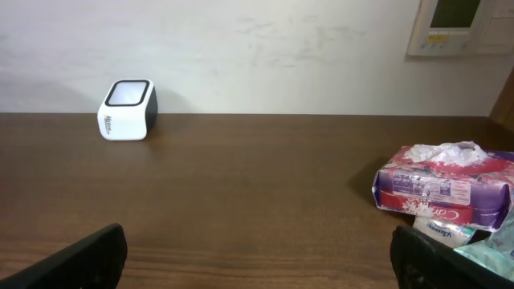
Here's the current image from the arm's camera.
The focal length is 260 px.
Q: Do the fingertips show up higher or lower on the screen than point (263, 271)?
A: In the photo, the fingertips appear higher than point (263, 271).
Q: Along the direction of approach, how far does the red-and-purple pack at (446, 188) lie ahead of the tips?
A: Around 0.160 metres to go.
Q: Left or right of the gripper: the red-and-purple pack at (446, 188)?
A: Right.
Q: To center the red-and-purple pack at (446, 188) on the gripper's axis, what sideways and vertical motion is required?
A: It's 0.204 metres to the right and 0.086 metres down in the gripper's frame.
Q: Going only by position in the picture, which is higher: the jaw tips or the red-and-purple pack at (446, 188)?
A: The red-and-purple pack at (446, 188) is higher in the picture.
